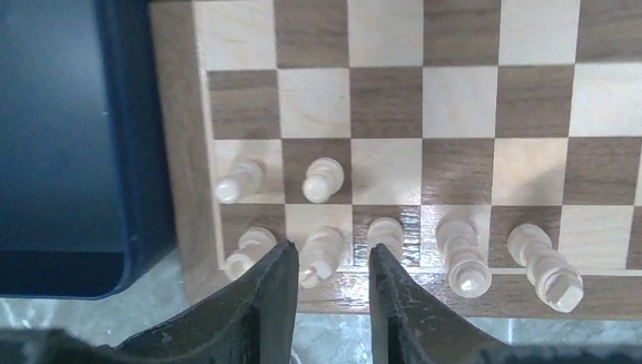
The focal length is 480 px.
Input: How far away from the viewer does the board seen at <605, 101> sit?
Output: 190 mm.
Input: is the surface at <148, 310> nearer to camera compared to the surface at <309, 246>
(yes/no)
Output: No.
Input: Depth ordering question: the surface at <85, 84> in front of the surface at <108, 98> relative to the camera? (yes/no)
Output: No.
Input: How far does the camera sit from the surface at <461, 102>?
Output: 199 mm.
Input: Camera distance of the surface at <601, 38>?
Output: 185 mm.
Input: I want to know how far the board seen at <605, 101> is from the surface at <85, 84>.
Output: 240 mm.
